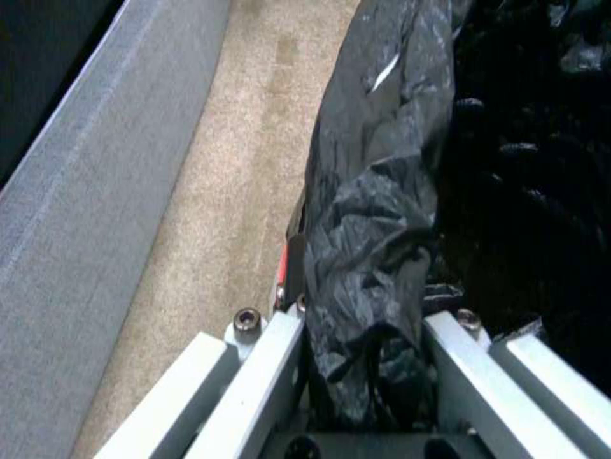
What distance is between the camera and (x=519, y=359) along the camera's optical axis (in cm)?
7.6

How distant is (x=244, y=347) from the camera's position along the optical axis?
92 mm

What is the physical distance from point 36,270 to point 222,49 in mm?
494

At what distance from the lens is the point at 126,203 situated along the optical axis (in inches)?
15.71

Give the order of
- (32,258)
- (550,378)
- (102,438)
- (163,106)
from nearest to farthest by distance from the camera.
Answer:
(550,378) → (32,258) → (102,438) → (163,106)

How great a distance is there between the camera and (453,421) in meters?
0.078

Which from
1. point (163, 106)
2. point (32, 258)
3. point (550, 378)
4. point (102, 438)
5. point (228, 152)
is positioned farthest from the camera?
point (228, 152)

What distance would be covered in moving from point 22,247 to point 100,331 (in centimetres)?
12.7

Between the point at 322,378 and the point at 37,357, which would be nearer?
the point at 322,378

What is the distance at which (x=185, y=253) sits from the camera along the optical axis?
0.461 metres

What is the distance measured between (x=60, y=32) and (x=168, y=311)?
27.1cm

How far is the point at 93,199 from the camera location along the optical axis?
1.134ft

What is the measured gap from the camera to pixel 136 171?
0.412 meters

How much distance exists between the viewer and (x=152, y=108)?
0.436 meters

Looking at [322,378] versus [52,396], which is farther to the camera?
[52,396]

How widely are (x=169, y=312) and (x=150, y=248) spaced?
0.279ft

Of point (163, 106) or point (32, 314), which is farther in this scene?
point (163, 106)

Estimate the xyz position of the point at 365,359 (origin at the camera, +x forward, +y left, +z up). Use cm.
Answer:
(7.6, -1.5, -2.4)

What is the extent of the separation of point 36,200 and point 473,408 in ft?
1.214

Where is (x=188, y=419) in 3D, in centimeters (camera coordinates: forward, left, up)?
(7.0, 2.6, -3.2)

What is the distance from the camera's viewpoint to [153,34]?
1.392 feet

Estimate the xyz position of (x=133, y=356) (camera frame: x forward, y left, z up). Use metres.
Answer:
(0.400, 0.220, -0.123)

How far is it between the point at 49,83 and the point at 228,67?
1.170 feet
